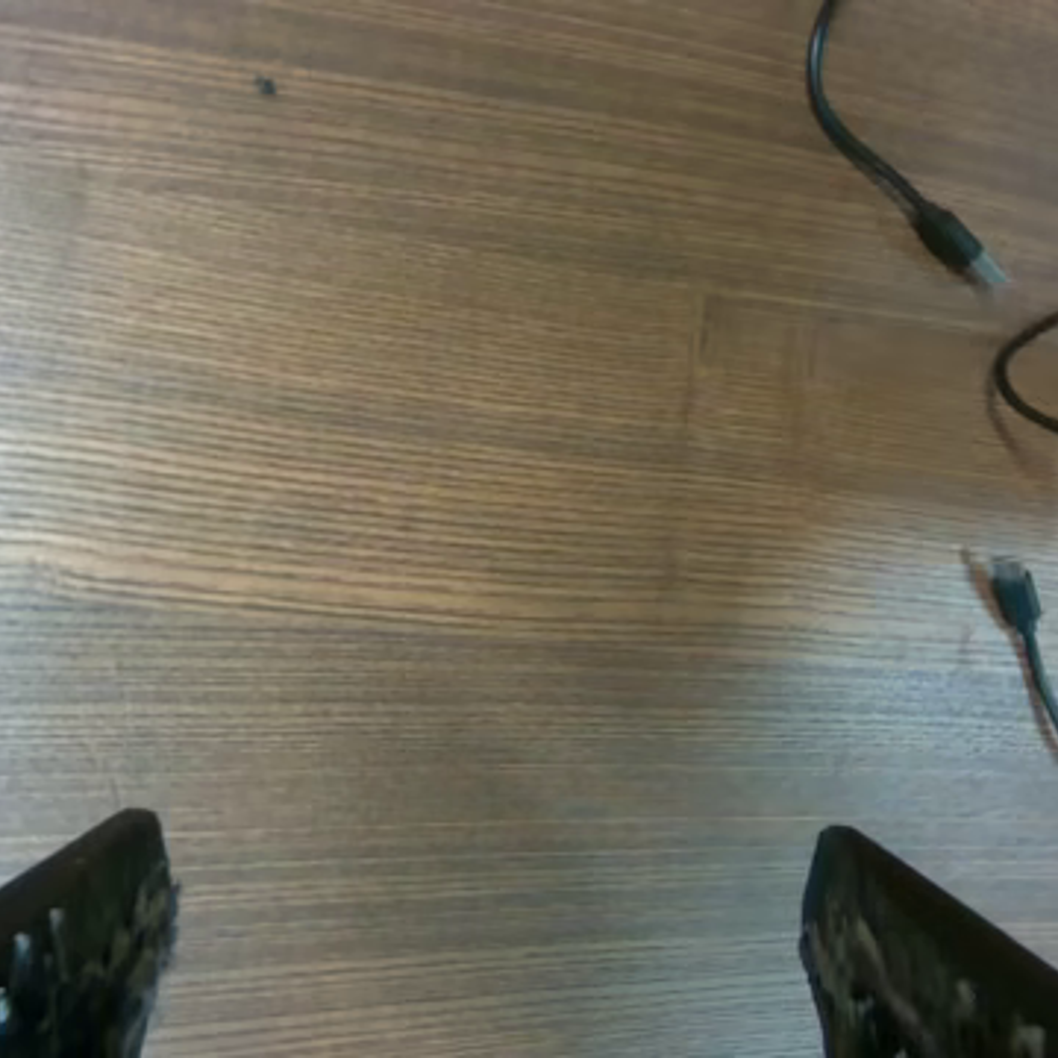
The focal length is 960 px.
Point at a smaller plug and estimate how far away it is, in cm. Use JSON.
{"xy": [1018, 603], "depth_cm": 29.7}
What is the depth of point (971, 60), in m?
0.296
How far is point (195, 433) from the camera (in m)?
0.232
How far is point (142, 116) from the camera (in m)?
0.228
